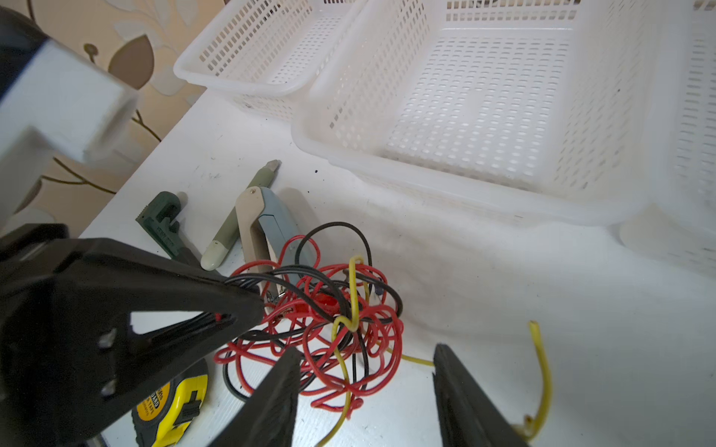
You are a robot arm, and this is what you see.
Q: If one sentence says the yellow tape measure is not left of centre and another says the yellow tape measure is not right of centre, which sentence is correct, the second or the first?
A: the second
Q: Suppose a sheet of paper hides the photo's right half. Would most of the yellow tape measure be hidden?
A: no
